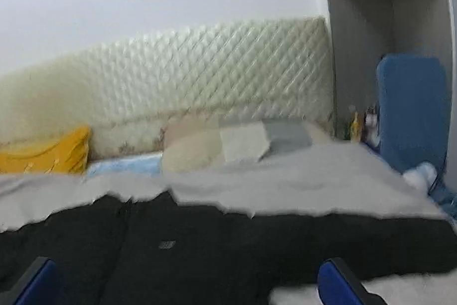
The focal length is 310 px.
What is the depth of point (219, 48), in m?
1.229
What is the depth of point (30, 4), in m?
1.246
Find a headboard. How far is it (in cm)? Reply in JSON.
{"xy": [245, 69], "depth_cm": 125.0}
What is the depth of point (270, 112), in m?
1.306
